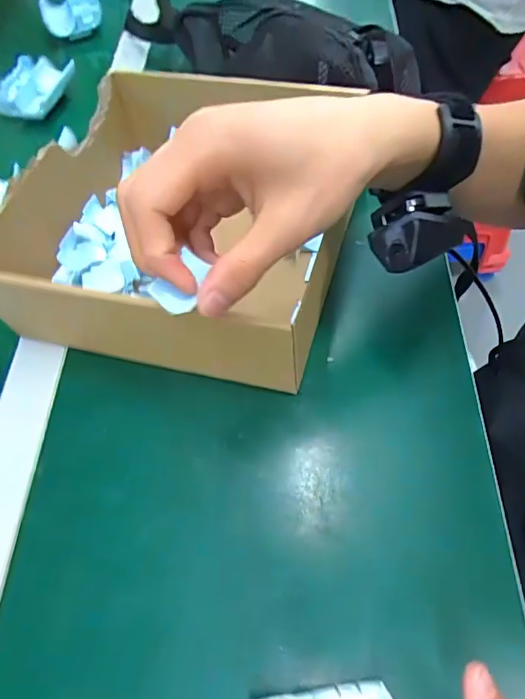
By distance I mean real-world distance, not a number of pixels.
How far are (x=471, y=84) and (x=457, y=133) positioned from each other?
786mm

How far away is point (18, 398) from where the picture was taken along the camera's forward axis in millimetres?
329

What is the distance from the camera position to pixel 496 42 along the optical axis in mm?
836

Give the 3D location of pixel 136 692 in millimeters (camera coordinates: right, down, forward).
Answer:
(-71, 193, 230)

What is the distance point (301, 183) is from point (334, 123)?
30 mm

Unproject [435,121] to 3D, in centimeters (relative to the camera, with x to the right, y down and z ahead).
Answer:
(9.1, -11.5, 25.5)

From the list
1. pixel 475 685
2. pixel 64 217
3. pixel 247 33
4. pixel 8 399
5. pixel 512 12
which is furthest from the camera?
pixel 512 12

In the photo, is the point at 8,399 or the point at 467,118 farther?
the point at 8,399

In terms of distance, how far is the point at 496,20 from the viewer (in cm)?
80.8

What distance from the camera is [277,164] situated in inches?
8.48

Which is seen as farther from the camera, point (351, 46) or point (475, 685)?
point (351, 46)

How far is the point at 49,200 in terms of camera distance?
1.238 ft

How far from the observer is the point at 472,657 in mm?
231

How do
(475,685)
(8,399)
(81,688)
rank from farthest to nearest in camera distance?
(8,399) > (81,688) > (475,685)

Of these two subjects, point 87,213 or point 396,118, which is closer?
point 396,118

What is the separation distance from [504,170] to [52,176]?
0.321 meters

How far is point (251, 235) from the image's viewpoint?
0.222m

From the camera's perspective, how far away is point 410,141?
245 mm

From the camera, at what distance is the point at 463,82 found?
890mm

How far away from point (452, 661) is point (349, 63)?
44.3 cm

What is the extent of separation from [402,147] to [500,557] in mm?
242

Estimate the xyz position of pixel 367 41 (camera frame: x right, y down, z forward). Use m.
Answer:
(0.090, -0.254, 0.425)

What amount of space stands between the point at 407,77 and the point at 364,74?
0.064m
